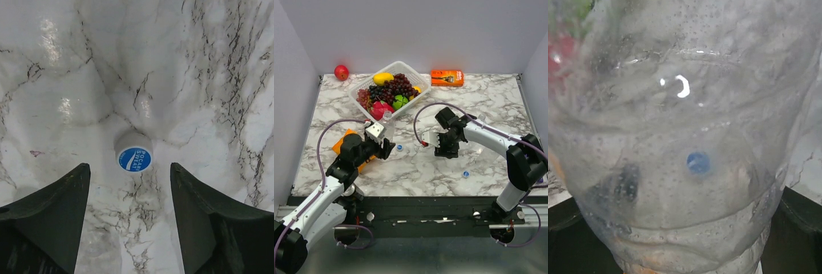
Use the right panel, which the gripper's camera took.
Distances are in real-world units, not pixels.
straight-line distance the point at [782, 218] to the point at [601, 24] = 0.338 metres
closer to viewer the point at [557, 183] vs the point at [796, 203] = the point at [796, 203]
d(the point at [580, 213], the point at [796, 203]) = 0.067 metres
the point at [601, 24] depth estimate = 0.355 metres
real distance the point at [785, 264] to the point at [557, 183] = 0.273 metres
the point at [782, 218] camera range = 0.087 metres
